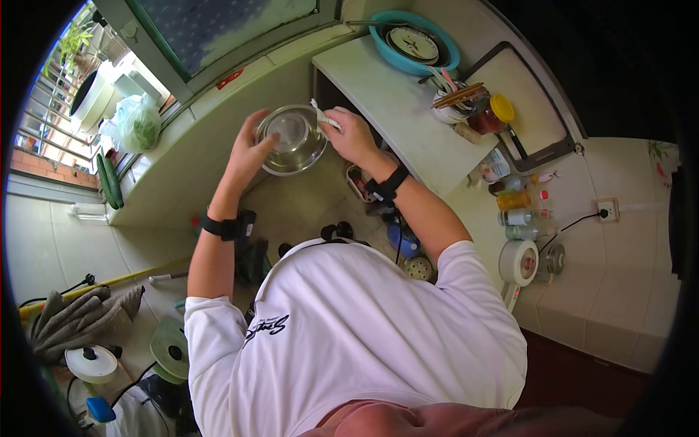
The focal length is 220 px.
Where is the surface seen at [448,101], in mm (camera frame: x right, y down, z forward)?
(283, -333, 502)

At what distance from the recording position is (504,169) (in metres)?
0.647

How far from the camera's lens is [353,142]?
37.5 centimetres

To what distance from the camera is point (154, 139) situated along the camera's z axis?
43.4 cm

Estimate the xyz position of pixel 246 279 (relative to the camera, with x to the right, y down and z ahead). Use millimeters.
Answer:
(-598, 344, 1226)

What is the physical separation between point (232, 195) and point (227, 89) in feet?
1.485

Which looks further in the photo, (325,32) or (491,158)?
(491,158)

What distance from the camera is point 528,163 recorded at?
0.604m

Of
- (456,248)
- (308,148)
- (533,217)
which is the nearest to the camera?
(456,248)

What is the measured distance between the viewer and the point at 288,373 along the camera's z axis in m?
0.197

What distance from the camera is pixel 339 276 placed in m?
0.347

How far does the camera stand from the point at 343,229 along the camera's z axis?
1367 millimetres

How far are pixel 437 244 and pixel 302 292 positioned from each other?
0.245m

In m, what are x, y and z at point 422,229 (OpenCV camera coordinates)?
(0.138, 0.012, 0.384)

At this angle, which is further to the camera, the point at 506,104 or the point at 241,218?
the point at 506,104

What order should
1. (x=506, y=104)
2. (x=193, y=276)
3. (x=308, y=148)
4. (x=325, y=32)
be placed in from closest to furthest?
(x=193, y=276) → (x=308, y=148) → (x=506, y=104) → (x=325, y=32)

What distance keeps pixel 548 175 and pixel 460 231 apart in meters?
0.616

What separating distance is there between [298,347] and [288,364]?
26 mm

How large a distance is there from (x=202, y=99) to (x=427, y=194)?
69.0 cm

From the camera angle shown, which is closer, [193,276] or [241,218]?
[193,276]

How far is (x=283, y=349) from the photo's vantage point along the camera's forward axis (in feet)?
0.738

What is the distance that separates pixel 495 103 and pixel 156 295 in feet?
4.091

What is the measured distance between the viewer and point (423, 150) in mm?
596
